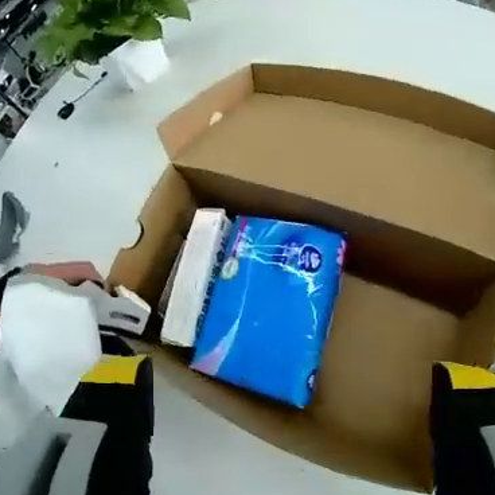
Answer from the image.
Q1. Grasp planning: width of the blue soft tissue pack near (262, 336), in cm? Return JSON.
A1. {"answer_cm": 9}

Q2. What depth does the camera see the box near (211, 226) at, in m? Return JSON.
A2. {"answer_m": 0.23}

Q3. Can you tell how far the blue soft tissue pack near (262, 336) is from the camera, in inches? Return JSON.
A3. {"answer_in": 7}

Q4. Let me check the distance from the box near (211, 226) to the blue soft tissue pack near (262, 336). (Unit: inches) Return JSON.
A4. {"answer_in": 4}

